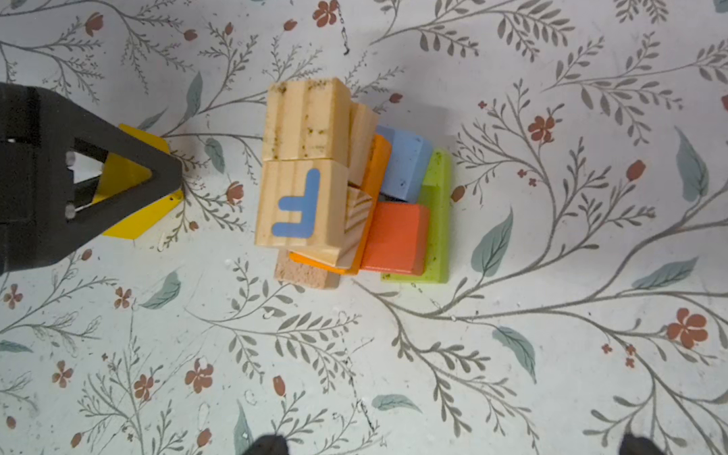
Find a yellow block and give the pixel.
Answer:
[130, 219]

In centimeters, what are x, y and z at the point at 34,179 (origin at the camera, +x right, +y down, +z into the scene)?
(-12.3, -1.8, 20.3)

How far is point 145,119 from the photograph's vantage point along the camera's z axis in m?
0.31

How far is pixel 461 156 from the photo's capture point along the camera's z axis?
0.738ft

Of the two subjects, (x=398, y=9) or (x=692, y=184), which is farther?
(x=398, y=9)

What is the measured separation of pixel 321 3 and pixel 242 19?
53mm

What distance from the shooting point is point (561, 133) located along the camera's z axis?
205 mm

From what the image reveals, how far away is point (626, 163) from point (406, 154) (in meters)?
0.10

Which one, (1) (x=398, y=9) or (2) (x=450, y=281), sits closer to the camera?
(2) (x=450, y=281)

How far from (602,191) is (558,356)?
0.244ft

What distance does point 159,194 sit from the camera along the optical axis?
266mm

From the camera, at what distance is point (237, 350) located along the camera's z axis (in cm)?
26.3

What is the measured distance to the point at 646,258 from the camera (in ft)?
0.60

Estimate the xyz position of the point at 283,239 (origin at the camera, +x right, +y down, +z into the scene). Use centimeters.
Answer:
(-2.7, 0.4, 17.3)

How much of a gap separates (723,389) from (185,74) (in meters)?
0.33

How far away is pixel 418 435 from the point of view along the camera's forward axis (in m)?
0.22

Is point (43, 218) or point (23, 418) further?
point (23, 418)

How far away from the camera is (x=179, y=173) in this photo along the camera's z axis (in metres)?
0.28

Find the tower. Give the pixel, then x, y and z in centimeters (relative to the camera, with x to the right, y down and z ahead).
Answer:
(352, 183), at (-0.3, -1.7, 19.1)
